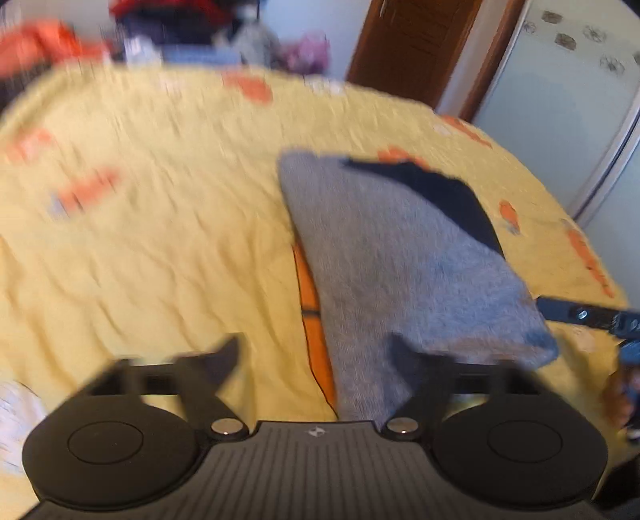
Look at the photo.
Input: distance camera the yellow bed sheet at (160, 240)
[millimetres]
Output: 216 mm
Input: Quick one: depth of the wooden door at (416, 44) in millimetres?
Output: 1792 mm
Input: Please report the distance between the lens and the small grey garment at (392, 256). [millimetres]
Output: 227 mm
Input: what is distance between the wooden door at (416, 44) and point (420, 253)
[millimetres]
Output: 2435 mm
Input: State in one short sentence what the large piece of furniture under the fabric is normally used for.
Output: It is normally used for sleeping or resting on.
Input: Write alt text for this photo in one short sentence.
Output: A gripper hovers over a grey and black piece of fabric lying on a yellow patterned bed cover.
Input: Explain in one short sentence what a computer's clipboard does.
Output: It temporarily holds copied or cut data so that it can be pasted elsewhere.
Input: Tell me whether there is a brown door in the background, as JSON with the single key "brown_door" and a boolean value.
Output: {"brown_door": true}
